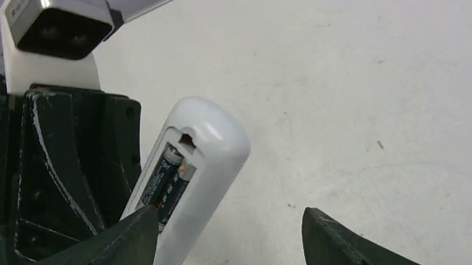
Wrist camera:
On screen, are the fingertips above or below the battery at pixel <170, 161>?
Below
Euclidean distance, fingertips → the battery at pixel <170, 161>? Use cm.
Approx. 3.8 centimetres
